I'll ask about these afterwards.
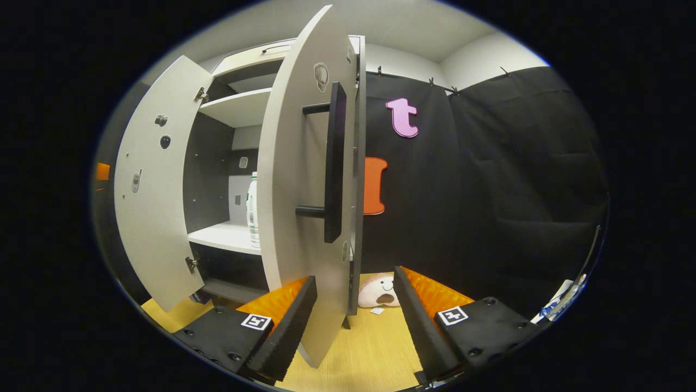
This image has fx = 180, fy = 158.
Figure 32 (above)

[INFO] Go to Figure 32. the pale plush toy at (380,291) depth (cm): 54.1
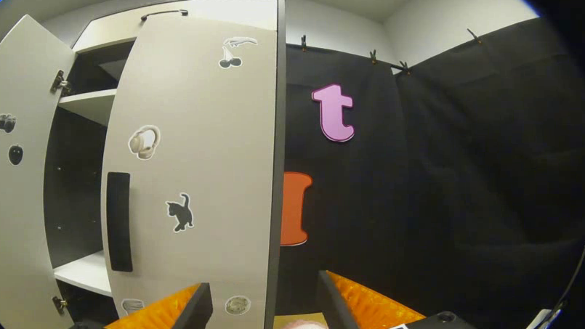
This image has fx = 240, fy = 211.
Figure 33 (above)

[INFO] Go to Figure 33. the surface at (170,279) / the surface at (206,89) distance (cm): 37.0
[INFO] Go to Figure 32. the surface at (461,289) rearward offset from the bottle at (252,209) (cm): 40.6
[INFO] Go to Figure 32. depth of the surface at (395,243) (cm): 85.7
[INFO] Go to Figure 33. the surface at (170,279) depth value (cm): 29.7
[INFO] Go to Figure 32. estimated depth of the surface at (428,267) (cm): 88.3
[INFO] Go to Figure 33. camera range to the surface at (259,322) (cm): 32.2
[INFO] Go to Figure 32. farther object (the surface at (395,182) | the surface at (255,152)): surface at (395,182)
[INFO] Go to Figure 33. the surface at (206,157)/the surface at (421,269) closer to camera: surface at (206,157)
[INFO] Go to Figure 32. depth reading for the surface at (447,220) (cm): 87.4
